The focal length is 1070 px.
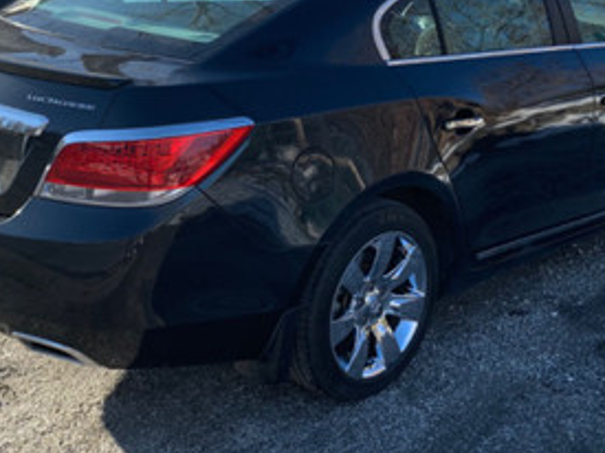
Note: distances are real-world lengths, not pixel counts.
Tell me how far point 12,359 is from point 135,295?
115cm

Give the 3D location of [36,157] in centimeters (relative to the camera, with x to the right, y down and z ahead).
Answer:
(-78, -20, 314)

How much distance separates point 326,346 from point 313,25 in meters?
1.07

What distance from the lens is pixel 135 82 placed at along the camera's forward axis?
313 centimetres

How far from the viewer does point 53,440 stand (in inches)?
138

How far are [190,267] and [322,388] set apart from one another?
0.76 metres

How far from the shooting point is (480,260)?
415 cm

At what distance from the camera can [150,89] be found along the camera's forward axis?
10.2ft

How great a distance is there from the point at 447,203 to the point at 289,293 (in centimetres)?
81

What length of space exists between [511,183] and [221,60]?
140cm

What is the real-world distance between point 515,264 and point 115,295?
1.92 m

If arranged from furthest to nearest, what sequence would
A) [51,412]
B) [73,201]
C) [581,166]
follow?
[581,166] > [51,412] > [73,201]

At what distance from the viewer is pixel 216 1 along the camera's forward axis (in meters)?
3.74

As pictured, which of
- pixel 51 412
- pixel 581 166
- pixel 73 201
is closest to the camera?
pixel 73 201

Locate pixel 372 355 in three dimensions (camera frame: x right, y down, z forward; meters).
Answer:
(0.25, 0.45, 3.79)

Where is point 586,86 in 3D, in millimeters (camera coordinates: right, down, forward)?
(1209, -595, 4485)

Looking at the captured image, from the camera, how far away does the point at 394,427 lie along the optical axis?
3.67 m

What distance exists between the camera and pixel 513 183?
416cm

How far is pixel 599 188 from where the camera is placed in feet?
15.4

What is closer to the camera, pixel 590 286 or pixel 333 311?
pixel 333 311

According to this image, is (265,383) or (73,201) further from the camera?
(265,383)

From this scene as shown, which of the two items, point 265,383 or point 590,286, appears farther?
point 590,286

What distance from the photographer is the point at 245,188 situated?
317 centimetres
